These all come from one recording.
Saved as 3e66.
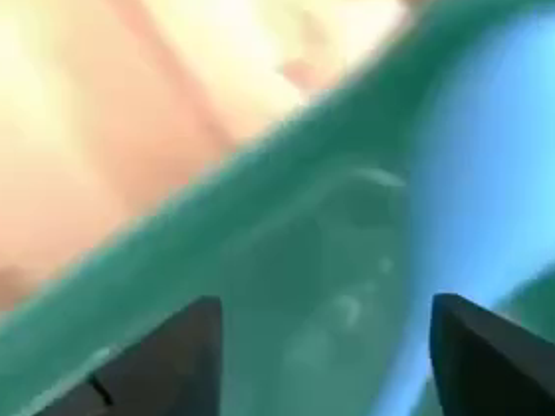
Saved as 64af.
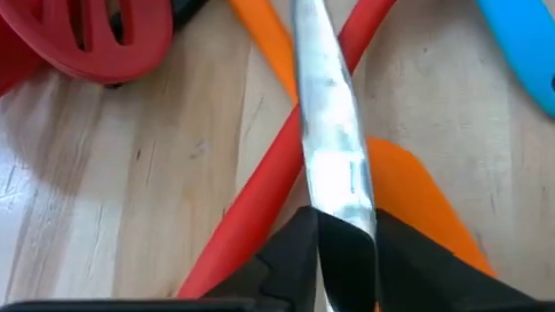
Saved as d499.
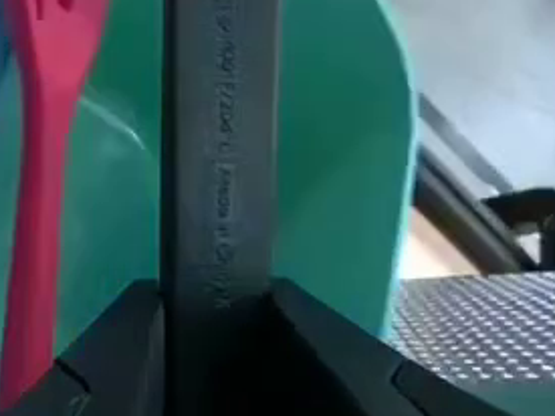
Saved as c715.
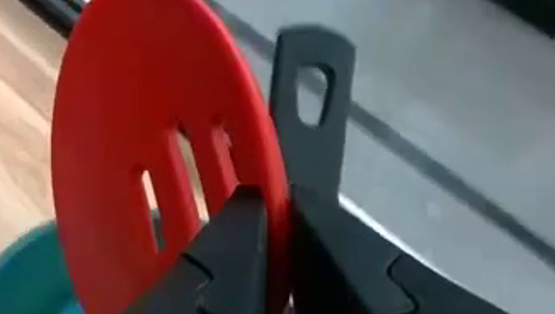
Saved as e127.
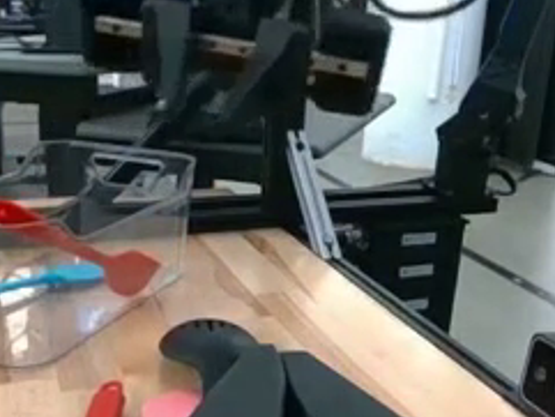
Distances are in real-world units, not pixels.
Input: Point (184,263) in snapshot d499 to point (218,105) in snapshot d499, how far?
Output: 2.3 centimeters
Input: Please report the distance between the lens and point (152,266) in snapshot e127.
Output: 60.0 centimeters
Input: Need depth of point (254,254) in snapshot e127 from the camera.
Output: 72.5 centimeters
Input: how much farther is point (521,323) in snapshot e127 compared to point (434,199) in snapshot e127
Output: 165.4 centimeters
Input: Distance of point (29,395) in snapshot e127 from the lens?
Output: 44.9 centimeters
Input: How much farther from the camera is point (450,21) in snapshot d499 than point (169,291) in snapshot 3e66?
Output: 183.9 centimeters
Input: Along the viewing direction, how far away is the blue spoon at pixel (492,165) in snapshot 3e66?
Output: 15.9 centimeters
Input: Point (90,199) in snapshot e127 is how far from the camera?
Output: 64.7 centimeters
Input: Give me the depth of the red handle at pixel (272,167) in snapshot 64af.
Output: 11.7 centimeters
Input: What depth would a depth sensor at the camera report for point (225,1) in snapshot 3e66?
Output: 27.0 centimeters
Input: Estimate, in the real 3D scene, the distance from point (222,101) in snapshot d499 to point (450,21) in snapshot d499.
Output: 210.8 centimeters
